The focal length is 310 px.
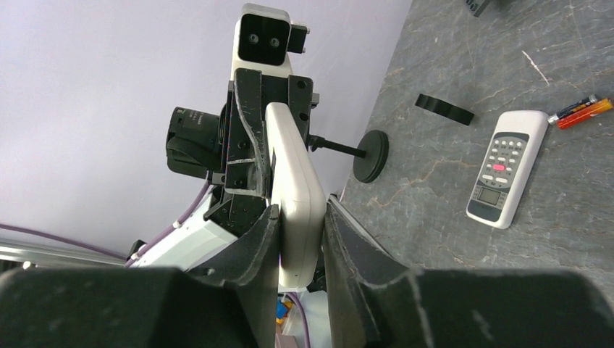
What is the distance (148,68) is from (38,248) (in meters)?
0.460

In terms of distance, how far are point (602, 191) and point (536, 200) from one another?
55 mm

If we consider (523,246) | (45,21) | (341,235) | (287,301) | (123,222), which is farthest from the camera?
(287,301)

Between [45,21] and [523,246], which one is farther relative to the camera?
[45,21]

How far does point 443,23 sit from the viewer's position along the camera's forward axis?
21.67 inches

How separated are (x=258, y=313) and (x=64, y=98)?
2.448 ft

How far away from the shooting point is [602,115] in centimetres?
28.6

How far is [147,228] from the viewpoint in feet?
2.394

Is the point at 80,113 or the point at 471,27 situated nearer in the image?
the point at 471,27

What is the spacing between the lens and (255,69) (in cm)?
27.7

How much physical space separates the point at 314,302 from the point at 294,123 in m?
0.642

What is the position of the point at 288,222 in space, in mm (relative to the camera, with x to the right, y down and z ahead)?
(-7, 19, 128)

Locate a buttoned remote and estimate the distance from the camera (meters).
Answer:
(506, 167), 0.345 meters

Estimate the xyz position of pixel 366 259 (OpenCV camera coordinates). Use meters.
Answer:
(0.016, 0.022, 0.082)

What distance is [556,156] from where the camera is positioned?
1.031 ft

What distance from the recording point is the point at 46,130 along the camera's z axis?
63.1 centimetres

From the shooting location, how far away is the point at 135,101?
0.654 m

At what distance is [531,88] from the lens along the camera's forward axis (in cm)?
36.0
